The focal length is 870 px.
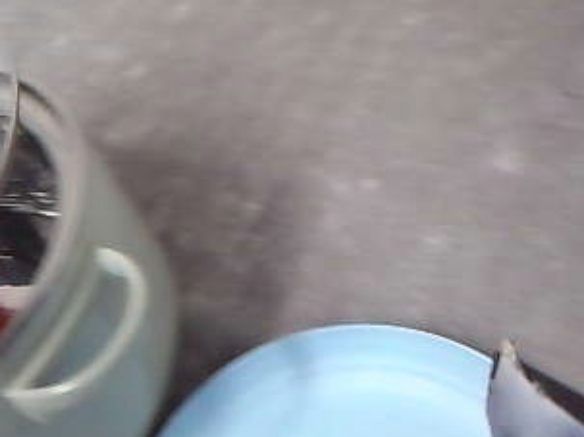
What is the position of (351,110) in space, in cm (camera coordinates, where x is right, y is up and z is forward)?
(3.7, 6.7, 54.5)

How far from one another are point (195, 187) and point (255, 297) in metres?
0.097

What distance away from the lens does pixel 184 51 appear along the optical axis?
0.626 metres

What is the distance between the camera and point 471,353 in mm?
393

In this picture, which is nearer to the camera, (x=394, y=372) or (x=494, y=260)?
(x=394, y=372)

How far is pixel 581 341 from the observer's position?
1.354ft

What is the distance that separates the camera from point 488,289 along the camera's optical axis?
441mm

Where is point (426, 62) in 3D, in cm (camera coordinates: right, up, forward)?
(8.4, 9.8, 55.4)

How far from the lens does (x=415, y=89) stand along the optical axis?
54.2 cm

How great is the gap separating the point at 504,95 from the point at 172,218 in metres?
0.208

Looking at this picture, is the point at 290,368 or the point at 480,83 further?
the point at 480,83

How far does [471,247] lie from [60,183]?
8.43 inches

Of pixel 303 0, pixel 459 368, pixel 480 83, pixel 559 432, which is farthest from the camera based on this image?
pixel 303 0

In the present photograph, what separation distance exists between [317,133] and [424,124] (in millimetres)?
65

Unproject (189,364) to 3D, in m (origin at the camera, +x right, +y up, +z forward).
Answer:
(-0.054, -0.077, 0.456)

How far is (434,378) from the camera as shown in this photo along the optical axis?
0.406 m

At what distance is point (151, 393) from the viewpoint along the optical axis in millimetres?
399

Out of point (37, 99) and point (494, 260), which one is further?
point (494, 260)

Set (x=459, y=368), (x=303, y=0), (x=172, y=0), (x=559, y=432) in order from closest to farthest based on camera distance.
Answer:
1. (x=559, y=432)
2. (x=459, y=368)
3. (x=303, y=0)
4. (x=172, y=0)

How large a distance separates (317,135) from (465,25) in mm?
122

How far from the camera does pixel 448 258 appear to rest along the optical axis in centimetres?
45.8

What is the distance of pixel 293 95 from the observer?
56.7cm

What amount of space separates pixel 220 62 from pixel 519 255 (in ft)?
0.856
